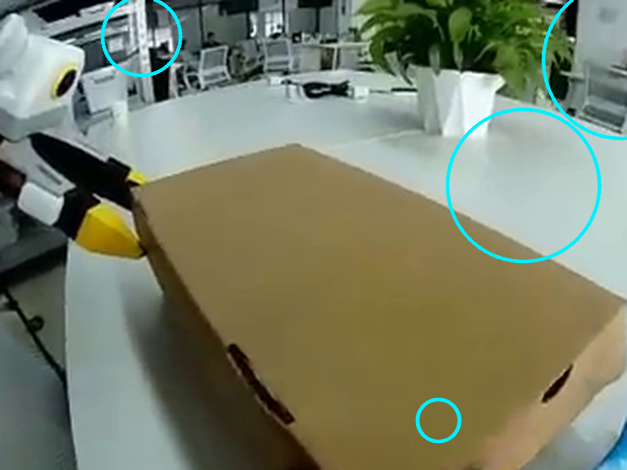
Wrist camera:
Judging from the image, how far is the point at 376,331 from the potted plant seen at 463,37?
0.611 metres
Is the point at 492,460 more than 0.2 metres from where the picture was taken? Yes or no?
no
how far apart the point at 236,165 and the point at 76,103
2.293 metres
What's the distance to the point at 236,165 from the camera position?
0.306 metres
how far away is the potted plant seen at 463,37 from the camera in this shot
0.580 metres
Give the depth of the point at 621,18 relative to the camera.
3.654 metres
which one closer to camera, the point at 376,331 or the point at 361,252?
the point at 376,331
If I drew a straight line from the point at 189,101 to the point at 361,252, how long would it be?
1.397 metres
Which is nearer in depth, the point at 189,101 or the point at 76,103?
the point at 189,101
